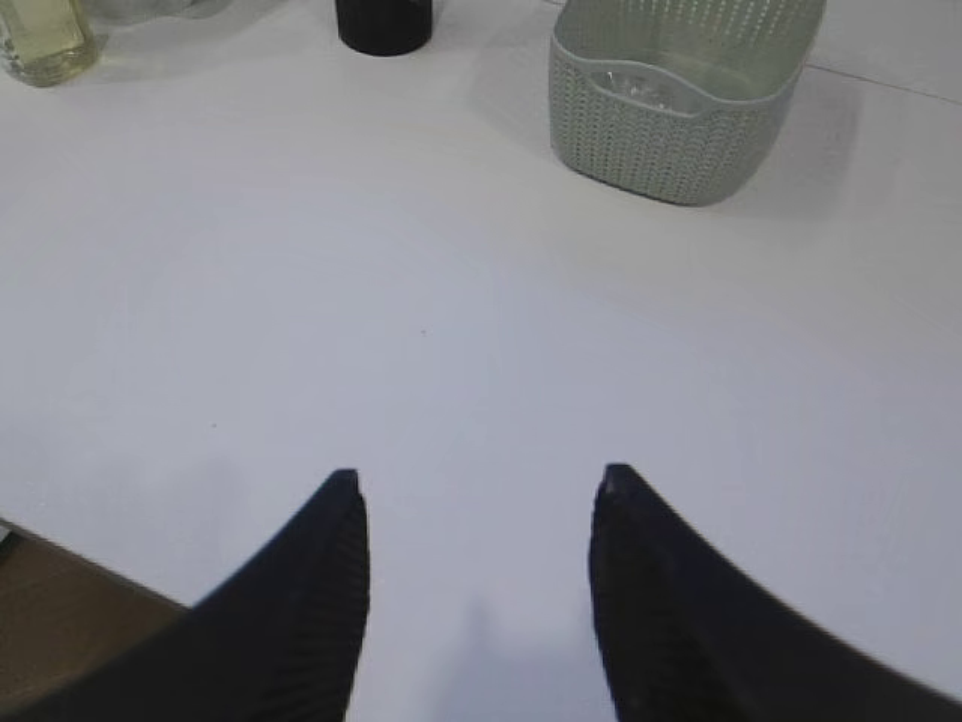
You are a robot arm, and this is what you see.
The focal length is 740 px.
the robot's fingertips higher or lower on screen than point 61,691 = higher
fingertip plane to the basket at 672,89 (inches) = 13
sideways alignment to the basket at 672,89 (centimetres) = 12 right
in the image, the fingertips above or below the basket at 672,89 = below
